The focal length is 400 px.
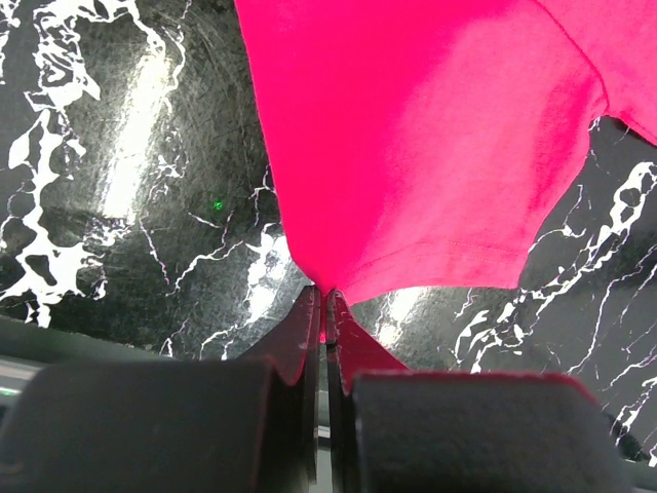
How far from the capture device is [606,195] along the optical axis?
0.233 meters

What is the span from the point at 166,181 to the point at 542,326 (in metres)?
0.242

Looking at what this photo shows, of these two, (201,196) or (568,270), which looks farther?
(568,270)

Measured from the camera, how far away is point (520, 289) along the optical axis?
246mm

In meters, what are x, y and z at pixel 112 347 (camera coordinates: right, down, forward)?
(-0.115, 0.052, 0.210)

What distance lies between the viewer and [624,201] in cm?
23.7

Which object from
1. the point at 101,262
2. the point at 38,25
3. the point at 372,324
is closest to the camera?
the point at 372,324

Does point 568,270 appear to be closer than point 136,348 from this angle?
No

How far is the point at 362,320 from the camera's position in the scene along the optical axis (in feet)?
0.362

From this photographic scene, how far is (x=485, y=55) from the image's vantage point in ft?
0.601

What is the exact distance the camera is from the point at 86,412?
3.1cm

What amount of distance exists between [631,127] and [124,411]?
27.2cm

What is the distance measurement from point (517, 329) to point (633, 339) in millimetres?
98

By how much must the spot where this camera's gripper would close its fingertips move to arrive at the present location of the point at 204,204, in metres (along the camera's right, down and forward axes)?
(-0.058, -0.041, 0.043)

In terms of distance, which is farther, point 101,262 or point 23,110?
point 101,262

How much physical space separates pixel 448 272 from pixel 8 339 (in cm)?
23.0

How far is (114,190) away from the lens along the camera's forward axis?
0.598 ft

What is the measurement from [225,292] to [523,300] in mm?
181

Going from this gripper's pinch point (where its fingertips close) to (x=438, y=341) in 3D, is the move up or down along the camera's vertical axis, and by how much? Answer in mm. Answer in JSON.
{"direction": "down", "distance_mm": 38}

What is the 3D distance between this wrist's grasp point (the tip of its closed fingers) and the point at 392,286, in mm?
77

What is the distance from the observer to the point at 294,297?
0.220 metres

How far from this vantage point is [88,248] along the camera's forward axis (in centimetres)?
19.0

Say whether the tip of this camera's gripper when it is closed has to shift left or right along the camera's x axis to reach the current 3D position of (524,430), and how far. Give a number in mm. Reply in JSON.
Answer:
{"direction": "right", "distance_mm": 17}

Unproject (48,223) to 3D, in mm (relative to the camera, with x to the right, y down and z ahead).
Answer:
(-129, -12, 182)

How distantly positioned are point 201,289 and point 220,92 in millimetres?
97

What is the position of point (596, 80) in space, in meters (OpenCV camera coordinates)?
(0.136, -0.087, 0.202)

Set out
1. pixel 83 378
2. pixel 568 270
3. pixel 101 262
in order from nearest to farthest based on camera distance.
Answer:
1. pixel 83 378
2. pixel 101 262
3. pixel 568 270
